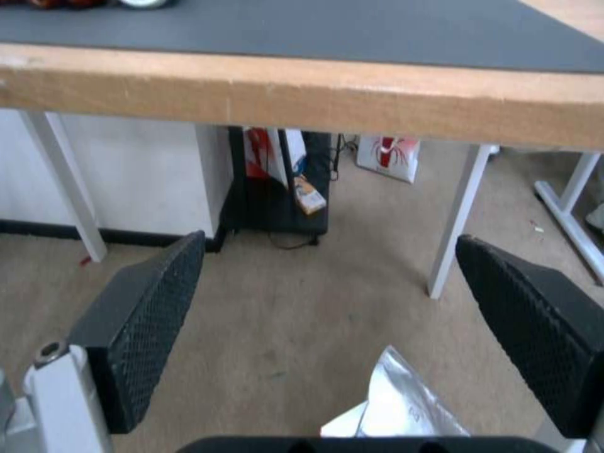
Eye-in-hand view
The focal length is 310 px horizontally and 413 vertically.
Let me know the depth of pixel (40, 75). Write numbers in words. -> Nineteen centimetres
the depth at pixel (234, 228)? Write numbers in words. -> One hundred twenty centimetres
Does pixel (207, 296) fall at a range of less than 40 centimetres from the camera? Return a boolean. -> False
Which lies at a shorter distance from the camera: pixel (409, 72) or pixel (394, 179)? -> Pixel (409, 72)
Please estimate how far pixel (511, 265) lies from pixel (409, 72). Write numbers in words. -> Twelve centimetres
